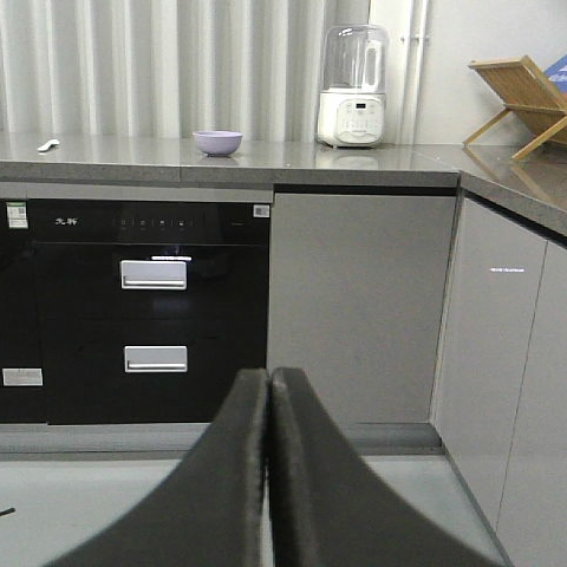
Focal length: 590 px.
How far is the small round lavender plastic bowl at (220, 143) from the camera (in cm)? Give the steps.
Real span ~ 11.5 cm
Opposite edges: (196, 143), (240, 143)
Span in the image = 240 - 196 = 44 px
Distance = focal length * real span / span in the image = 590 * 11.5 / 44 = 154.2 cm
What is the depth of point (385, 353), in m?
1.62
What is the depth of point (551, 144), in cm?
195.9
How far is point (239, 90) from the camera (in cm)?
199.6
